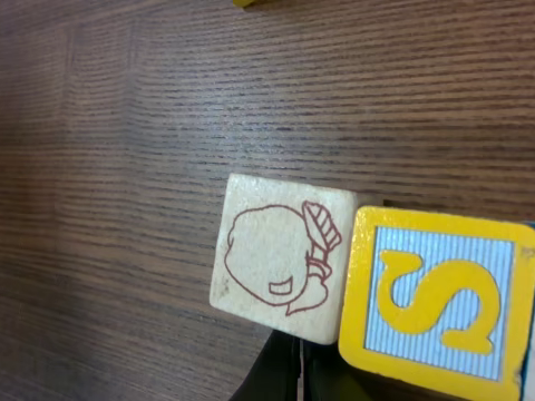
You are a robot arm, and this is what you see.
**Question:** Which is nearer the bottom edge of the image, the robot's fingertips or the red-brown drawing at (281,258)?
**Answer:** The robot's fingertips.

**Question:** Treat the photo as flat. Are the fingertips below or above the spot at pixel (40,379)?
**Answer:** Above.

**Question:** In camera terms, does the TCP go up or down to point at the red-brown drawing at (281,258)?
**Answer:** Up.

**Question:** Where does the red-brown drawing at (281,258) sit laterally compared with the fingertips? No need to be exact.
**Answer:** 4 mm to the left.

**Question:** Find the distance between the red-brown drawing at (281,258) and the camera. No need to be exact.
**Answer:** 73 mm.

